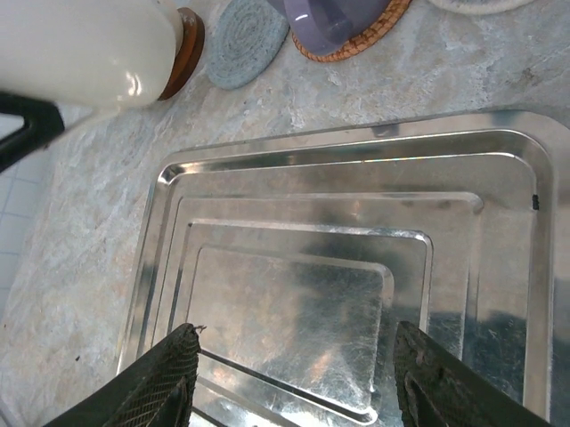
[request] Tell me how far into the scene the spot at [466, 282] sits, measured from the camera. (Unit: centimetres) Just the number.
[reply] 17.8
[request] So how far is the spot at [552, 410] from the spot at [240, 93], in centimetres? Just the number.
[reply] 30.3
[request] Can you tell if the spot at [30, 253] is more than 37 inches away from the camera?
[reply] No.
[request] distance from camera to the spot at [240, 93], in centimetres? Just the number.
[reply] 32.1
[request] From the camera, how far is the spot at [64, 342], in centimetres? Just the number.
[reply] 43.2
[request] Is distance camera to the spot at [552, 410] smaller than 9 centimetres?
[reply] No.
